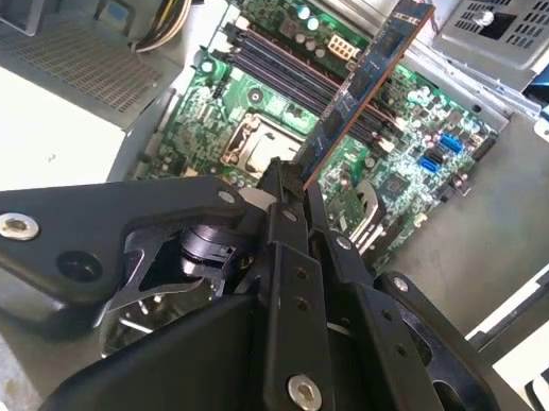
**How far away does pixel 451,131 sit from the point where this was shot? In centimeters, please. A rough figure will do. Digits only.**
35

**I want to know how far pixel 116,54 is from the camera. In centimeters, please. A rough figure will do. Digits only.**
28

**I want to know how far pixel 133,286 is from the camera. In centimeters, please. A rough figure will do. Digits only.**
9

**Do you think pixel 441,247 or pixel 354,278 is closer to the camera?**
pixel 354,278

